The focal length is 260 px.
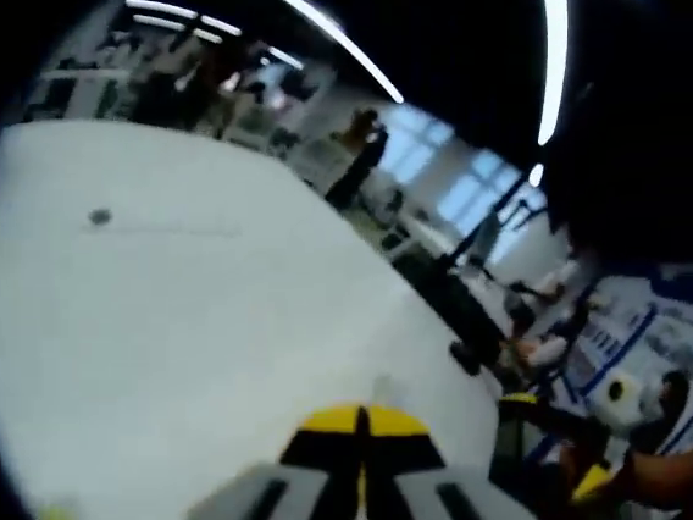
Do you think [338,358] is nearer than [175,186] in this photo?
Yes

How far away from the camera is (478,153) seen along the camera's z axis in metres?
3.623

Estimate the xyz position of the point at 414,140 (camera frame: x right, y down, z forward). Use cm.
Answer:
(117.8, -217.6, 417.2)

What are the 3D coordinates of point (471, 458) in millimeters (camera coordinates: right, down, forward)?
(185, 295, 265)

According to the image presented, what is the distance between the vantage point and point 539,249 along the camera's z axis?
10.165ft

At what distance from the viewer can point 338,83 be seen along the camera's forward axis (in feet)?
16.005

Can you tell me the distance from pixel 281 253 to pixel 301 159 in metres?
2.345

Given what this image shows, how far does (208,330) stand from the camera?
0.233m

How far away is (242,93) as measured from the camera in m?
1.853

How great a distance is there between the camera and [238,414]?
18.0 centimetres

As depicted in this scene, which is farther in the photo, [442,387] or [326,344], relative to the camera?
[442,387]

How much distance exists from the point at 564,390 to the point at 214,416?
8.733ft

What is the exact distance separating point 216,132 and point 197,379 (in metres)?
2.480

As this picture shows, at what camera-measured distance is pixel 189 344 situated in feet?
0.674

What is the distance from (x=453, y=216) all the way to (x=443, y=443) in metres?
4.029

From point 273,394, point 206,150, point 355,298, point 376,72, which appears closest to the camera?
point 273,394

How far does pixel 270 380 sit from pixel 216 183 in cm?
46.1

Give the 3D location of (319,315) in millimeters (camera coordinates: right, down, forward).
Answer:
(-41, 81, 369)

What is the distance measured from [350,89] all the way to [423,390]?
5.918 m

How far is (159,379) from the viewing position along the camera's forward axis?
15.7 centimetres

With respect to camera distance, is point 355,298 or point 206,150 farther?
point 206,150

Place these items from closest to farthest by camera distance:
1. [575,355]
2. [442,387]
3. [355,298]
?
[442,387] < [355,298] < [575,355]

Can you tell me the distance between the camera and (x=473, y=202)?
3.684 meters
